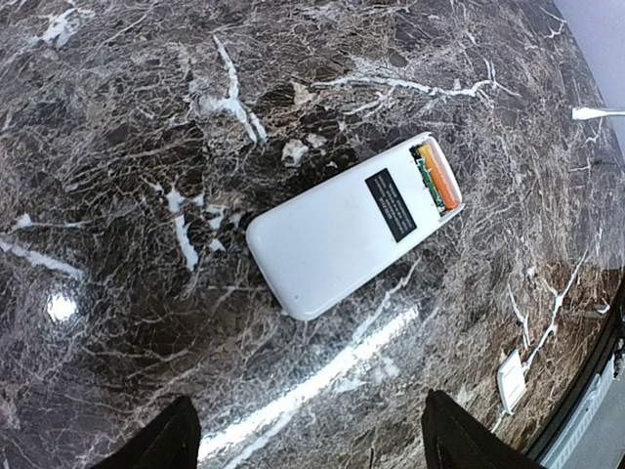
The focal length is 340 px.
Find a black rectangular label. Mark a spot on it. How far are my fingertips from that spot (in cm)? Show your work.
Where the fingertips would meet: pixel (312, 413), depth ≈ 9.2 cm
Black rectangular label: pixel (383, 188), depth ≈ 17.0 cm
Forward = object depth - fingertip depth = 17.0 - 9.2 = 7.8 cm
Right of the fingertips ≈ 3.8 cm
Down from the fingertips ≈ -7.9 cm
Total distance = √(forward² + right² + down²) = √(7.8² + 3.8² + (-7.9)²) = 11.7 cm
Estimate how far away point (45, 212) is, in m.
0.126
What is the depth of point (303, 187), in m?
0.174
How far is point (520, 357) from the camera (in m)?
0.232
